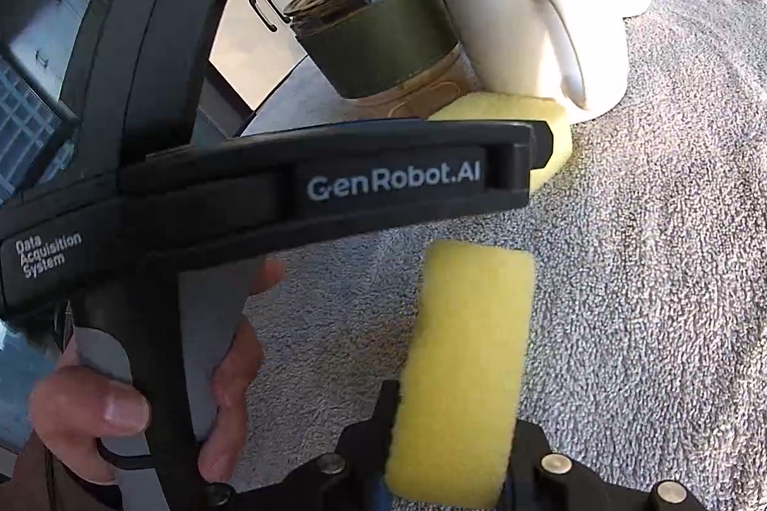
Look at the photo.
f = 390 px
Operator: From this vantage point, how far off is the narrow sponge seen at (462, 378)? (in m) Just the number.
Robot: 0.079
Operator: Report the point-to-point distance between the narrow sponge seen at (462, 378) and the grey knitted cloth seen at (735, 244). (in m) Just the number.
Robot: 0.113
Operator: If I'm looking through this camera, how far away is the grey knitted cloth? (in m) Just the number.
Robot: 0.110
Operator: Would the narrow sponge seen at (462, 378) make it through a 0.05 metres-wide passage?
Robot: Yes.
